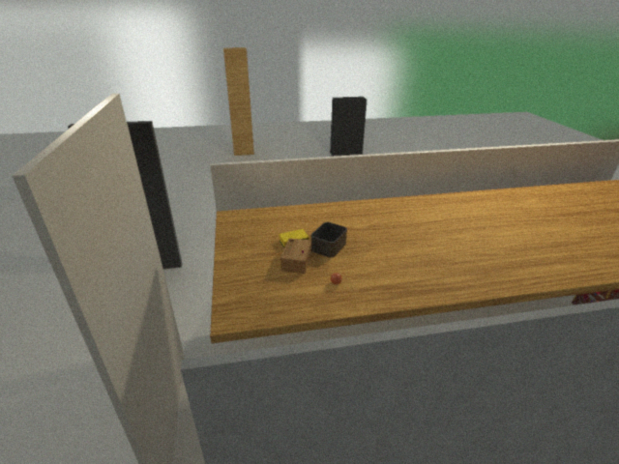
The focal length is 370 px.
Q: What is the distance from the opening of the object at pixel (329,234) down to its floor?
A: 55mm
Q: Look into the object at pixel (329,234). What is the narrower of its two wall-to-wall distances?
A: 82mm
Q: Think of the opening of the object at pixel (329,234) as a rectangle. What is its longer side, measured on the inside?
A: 106mm
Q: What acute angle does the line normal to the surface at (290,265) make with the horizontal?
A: 0 deg
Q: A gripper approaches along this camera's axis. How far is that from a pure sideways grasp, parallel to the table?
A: 32 deg
